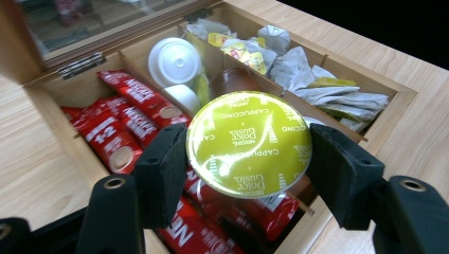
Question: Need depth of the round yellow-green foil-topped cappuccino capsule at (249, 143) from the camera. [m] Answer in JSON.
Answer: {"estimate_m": 0.087}

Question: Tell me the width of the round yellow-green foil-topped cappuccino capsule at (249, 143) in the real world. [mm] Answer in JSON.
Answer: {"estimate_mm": 48}

